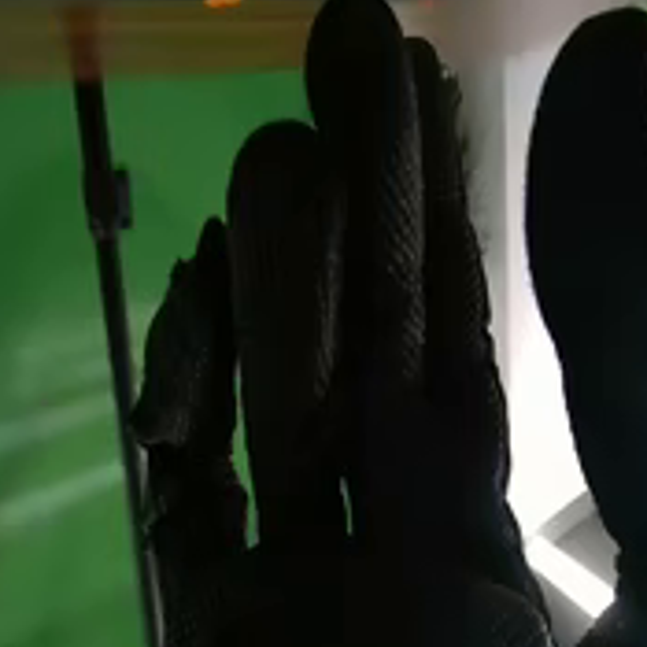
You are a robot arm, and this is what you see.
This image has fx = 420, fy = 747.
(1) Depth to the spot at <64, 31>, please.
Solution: About 11 in
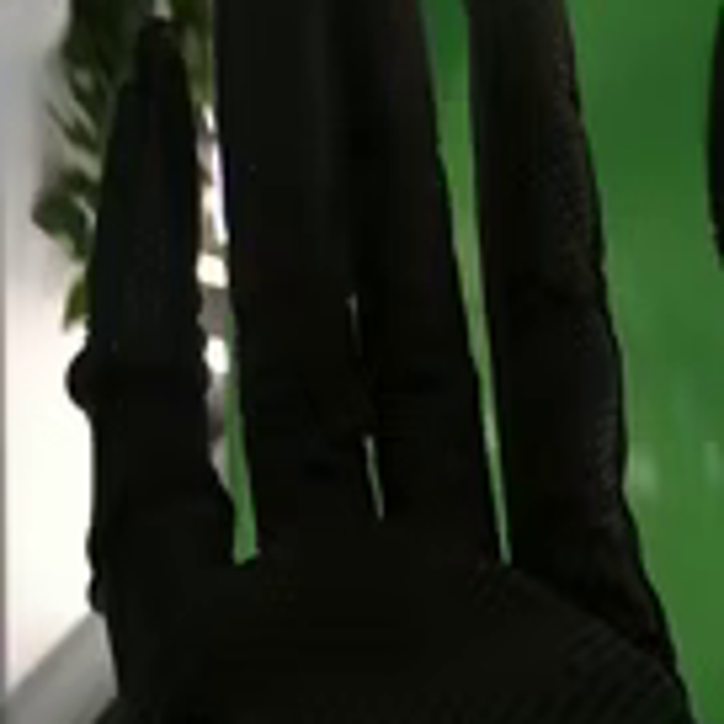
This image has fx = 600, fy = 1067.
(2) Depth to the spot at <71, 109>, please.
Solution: About 107 in
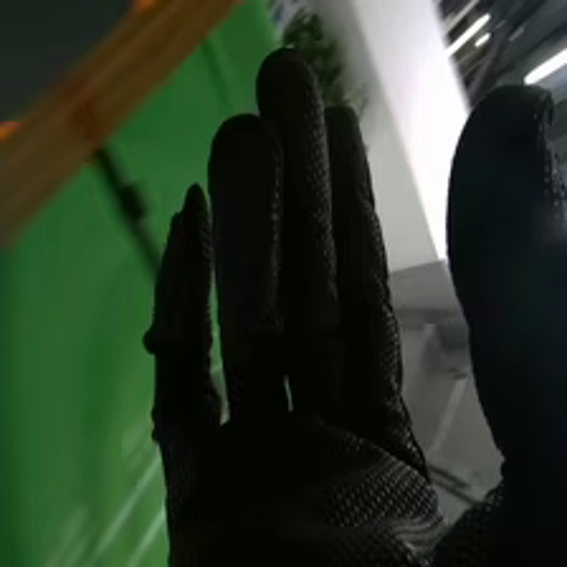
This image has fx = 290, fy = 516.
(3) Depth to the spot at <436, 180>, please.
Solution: About 117 in
